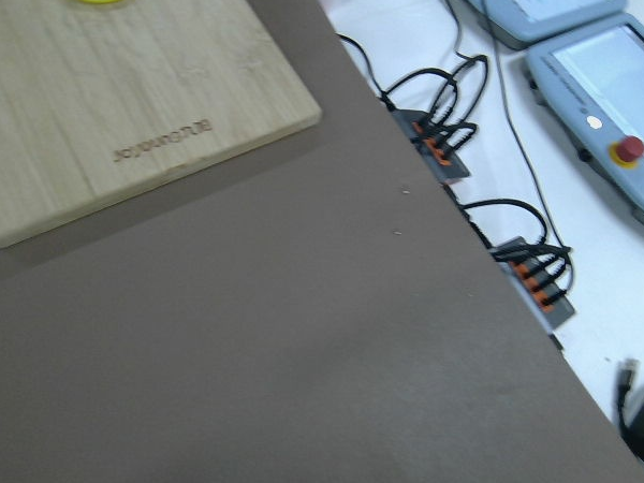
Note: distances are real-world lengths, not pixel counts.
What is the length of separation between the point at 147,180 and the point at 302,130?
0.129 m

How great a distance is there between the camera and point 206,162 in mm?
365

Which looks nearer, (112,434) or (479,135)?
(112,434)

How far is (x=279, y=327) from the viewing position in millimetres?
333

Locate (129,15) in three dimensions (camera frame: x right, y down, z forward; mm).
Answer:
(-151, -178, 391)

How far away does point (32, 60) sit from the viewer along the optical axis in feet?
1.175

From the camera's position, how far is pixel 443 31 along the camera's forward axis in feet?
2.046

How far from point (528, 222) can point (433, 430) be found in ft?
0.951

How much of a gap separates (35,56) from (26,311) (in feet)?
0.615

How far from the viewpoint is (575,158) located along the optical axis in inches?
22.93

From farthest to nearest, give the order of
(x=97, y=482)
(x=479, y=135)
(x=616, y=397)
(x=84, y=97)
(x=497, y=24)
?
(x=497, y=24) > (x=479, y=135) > (x=616, y=397) > (x=84, y=97) > (x=97, y=482)

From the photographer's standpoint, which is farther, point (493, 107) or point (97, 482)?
point (493, 107)

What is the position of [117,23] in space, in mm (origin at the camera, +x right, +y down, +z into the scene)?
(-159, -170, 386)

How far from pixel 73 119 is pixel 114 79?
44 millimetres

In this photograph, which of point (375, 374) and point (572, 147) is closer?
point (375, 374)

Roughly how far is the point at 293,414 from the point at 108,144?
22.2cm

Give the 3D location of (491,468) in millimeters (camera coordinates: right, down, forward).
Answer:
(111, 149, 324)

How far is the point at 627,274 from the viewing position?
0.534 metres

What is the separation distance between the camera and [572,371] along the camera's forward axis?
0.365 meters

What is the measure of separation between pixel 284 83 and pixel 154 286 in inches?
7.48

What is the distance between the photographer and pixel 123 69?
37.1 centimetres

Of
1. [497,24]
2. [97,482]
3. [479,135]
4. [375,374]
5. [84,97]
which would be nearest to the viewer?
[97,482]

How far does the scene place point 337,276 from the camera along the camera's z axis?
356 mm
